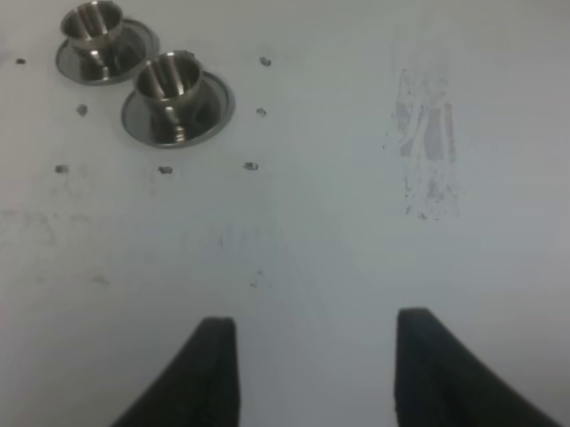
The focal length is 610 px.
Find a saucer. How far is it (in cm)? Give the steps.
Pixel: (113, 66)
Edges: (61, 73), (157, 38)
Apparent size = √((157 − 61)² + (73 − 38)²) = 102 px
Physical size ≈ 9.7 cm
Distance = focal length × physical size ÷ apparent size = 610 × 9.7 ÷ 102 = 58.0 cm
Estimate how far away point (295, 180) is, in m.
0.474
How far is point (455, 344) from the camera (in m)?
0.098
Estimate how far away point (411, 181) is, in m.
0.461
